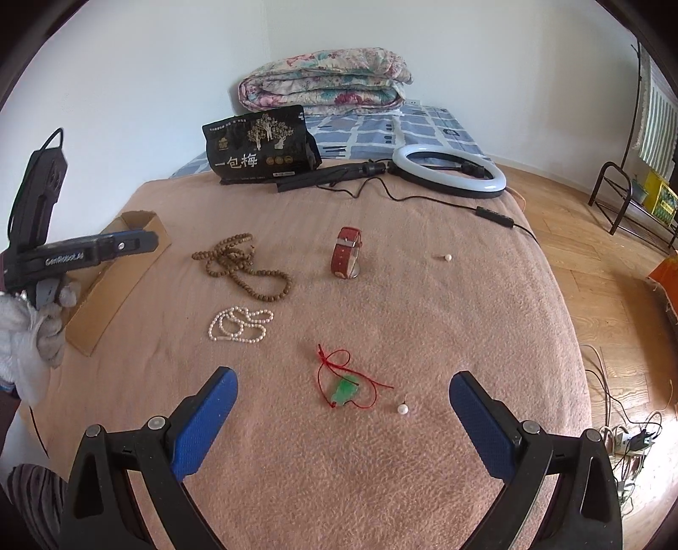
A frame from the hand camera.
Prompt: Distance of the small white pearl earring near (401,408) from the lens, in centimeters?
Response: Estimated at 20.1 cm.

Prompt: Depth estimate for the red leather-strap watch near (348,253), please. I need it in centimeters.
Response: Looks like 26.3 cm.

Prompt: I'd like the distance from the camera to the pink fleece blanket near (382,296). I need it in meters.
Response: About 0.278 m from the camera.

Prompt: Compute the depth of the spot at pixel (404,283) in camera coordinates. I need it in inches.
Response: I'd estimate 11.3 in.

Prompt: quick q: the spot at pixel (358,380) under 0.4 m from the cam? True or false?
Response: True.

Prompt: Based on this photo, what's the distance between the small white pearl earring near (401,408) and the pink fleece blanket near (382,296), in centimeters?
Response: It's about 12.2 cm.

